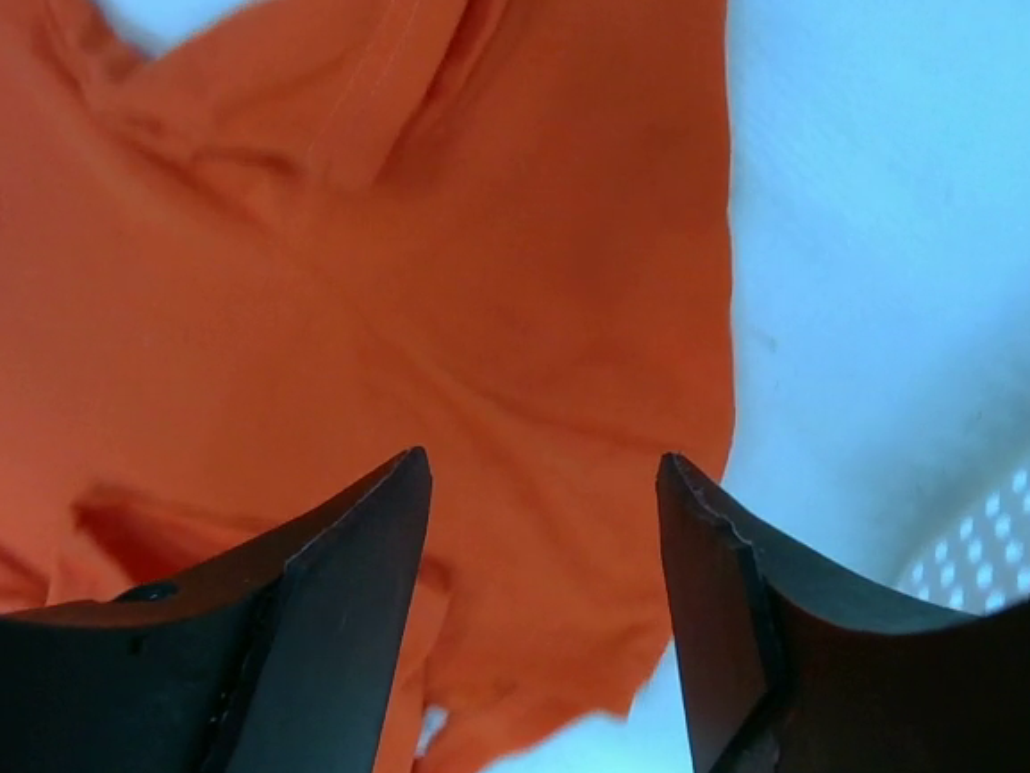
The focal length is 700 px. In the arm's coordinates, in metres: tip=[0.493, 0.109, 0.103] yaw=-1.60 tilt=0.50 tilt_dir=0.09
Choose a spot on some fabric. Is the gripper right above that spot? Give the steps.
Fabric: pixel (411, 207)
Where the gripper would land: (569, 341)
Gap right in the picture ≈ -0.046 m
Gap up in the picture ≈ 0.042 m
Picture right, in the arm's axes = (cos(yaw), sin(yaw)) = (cos(-1.60), sin(-1.60)) = (-0.029, -1.000)
Picture up, in the arm's axes = (-sin(yaw), cos(yaw)) = (1.000, -0.029)
Move = gap right × picture right + gap up × picture up = -0.046 × (-0.029, -1.000) + 0.042 × (1.000, -0.029) = (0.043, 0.045) m
Goal = tip + move = (0.493, 0.109) + (0.043, 0.045) = (0.536, 0.154) m
Length of the move = √(0.043² + 0.045²) = 0.062 m
Lined up (within 0.02 m)? 0.062 ≥ 0.02, so no
